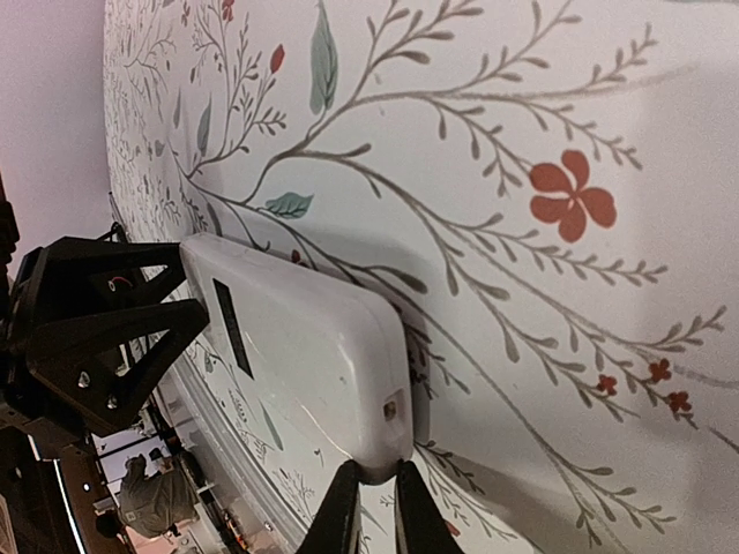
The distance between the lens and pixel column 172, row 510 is 2160 mm.
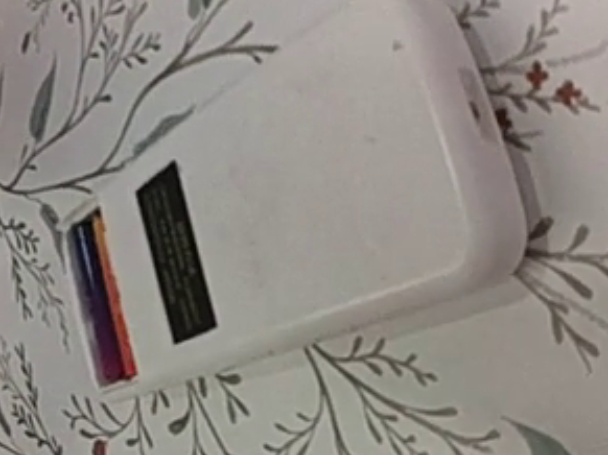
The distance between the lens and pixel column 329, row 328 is 124 mm.
